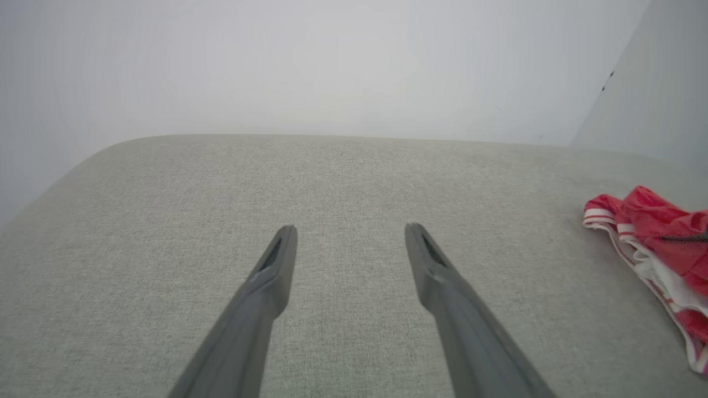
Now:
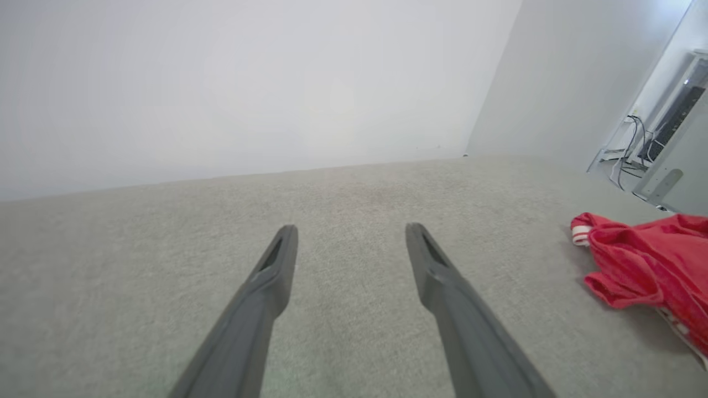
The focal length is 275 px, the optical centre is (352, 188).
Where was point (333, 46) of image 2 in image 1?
[450, 41]
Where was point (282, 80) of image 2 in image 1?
[405, 69]
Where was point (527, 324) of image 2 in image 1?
[573, 246]
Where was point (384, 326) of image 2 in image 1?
[465, 221]
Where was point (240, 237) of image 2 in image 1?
[376, 166]
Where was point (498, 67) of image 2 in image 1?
[616, 63]
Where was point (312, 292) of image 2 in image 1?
[421, 198]
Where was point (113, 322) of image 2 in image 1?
[315, 189]
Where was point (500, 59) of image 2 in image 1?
[619, 55]
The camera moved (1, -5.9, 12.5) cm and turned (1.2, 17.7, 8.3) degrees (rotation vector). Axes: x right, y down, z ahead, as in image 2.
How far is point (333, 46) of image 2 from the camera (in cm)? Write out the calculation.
Same point in image 1: (450, 41)
Lens distortion: small
Without the rotation = (450, 41) rotated by (-1.2, -17.7, -8.3) degrees = (341, 49)
Shift in x = 341 - 333 = 8 px, too small to triangulate
Depth by eye ~ 45.3 cm
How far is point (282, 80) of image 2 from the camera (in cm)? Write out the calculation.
Same point in image 1: (405, 69)
Lens distortion: small
Without the rotation = (405, 69) rotated by (-1.2, -17.7, -8.3) degrees = (302, 76)
Shift in x = 302 - 282 = 20 px
Pixels from centre = 302 - 352 = -50 px
Depth = (focal length * move right - pixels from centre * move ahead) / shift = (275 * 1 - (-50) * 12.5) / 20 = (275 - (-625)) / 20 = 900 / 20 = 45.0 cm
